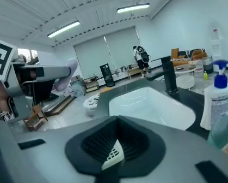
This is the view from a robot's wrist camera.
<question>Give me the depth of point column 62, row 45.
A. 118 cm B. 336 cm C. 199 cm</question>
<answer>B. 336 cm</answer>
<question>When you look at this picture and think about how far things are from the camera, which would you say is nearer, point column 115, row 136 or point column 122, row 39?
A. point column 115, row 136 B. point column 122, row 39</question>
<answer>A. point column 115, row 136</answer>
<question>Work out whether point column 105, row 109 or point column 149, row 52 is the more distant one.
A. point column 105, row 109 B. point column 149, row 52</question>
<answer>B. point column 149, row 52</answer>
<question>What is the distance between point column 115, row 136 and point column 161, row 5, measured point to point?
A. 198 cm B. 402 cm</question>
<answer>B. 402 cm</answer>
